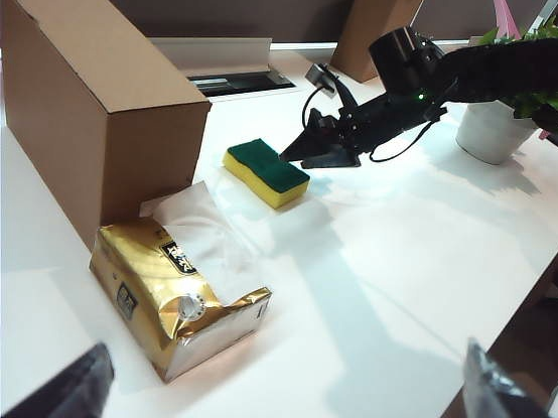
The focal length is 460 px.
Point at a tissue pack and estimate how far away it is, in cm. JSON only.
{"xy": [175, 316], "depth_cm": 36.4}
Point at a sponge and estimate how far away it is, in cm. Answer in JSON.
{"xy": [274, 180], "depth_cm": 60.1}
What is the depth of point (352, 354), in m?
0.467
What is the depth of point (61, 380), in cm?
8.3
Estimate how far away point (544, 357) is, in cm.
170.5
